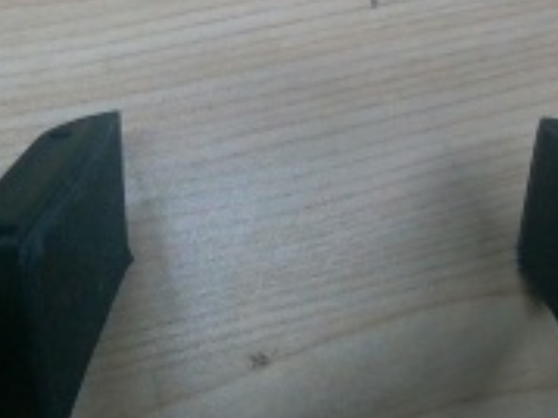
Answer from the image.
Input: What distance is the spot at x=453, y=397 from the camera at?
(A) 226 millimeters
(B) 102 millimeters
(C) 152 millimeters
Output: B
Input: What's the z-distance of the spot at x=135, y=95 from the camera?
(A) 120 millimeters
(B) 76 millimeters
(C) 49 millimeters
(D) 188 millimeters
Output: A
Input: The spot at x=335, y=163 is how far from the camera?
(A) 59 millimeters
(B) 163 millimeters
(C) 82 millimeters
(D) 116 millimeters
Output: D
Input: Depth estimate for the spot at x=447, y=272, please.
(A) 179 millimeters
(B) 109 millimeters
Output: B
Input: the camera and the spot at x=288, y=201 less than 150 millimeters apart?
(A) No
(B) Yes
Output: B
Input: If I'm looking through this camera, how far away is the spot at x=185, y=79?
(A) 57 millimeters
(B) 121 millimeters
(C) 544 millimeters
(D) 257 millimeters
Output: B
